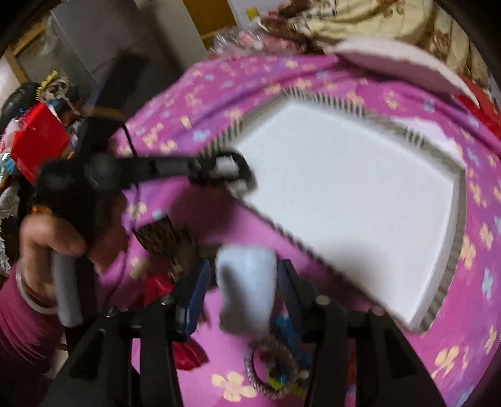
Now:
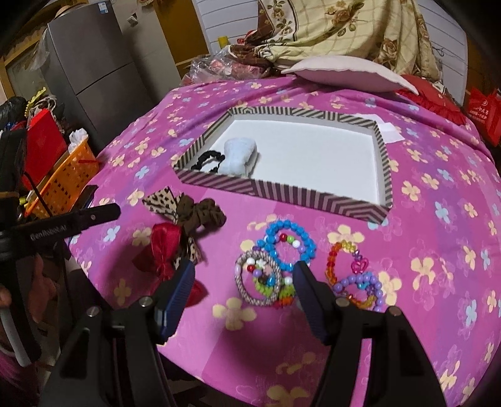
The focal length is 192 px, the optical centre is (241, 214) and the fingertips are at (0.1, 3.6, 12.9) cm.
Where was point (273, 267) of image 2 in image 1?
[289, 361]
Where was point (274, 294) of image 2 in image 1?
[284, 389]
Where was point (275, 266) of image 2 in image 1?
[291, 360]
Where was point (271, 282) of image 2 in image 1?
[284, 378]
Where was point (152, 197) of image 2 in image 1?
[147, 228]
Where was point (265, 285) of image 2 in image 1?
[277, 379]
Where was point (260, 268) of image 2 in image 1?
[274, 359]
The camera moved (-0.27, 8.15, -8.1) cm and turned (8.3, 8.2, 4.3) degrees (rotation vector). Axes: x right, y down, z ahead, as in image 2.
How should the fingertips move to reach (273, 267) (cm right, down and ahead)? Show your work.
Match in image 1: (289, 361)
Lens distortion: too large to triangulate
Estimated depth ~ 18.6 cm
Right of the camera ~ 3.2 cm
Down from the camera ~ 5.4 cm
Offset = (right, down, depth) - fingertips = (3.2, 5.4, 18.6) - (0.1, 3.6, 12.9) = (3.1, 1.8, 5.7) cm
Between the fingers? no
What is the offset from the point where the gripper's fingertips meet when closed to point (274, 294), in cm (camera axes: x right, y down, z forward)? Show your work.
Match in image 1: (284, 389)
Lens distortion: too large to triangulate
Estimated depth ~ 17.3 cm
Right of the camera ~ 3.2 cm
Down from the camera ~ 7.8 cm
Offset = (right, down, depth) - fingertips = (3.2, 7.8, 17.3) - (0.1, 3.6, 12.9) = (3.1, 4.2, 4.4) cm
Between the fingers? no
